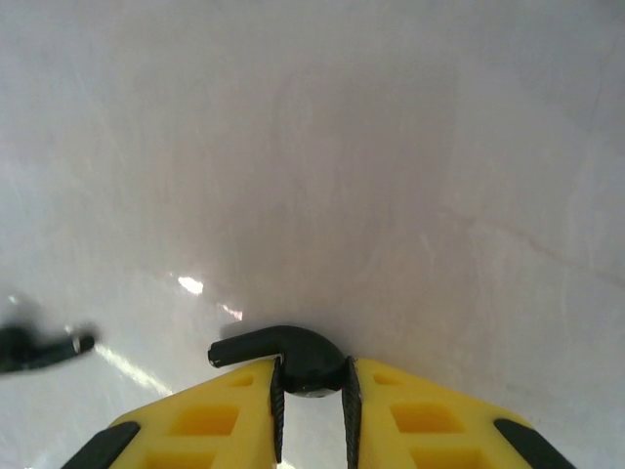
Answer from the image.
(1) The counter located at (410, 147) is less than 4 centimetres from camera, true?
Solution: no
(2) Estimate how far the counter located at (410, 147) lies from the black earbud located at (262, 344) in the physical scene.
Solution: 5.4 centimetres
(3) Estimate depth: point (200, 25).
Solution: 7.5 centimetres
